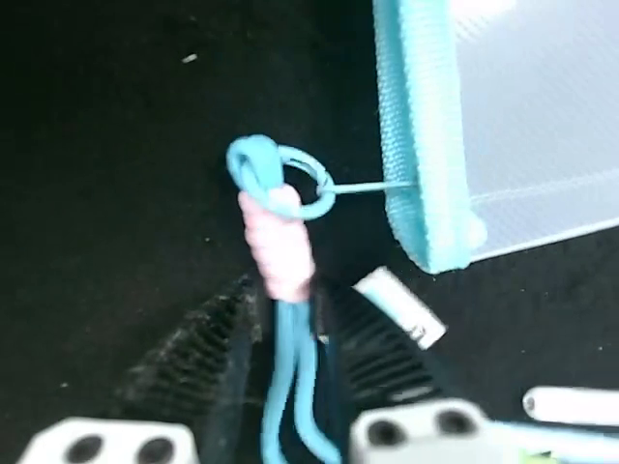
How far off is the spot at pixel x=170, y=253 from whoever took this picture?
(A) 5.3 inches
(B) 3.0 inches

A

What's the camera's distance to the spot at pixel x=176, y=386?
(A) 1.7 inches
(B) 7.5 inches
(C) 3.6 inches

C

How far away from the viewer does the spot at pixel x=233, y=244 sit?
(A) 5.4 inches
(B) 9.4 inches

A

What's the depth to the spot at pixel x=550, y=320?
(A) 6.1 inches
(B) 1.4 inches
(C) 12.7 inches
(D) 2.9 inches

A

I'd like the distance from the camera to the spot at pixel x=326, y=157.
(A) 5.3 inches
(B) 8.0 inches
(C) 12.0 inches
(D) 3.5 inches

A

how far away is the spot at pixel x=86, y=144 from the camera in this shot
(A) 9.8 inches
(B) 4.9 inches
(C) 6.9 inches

B

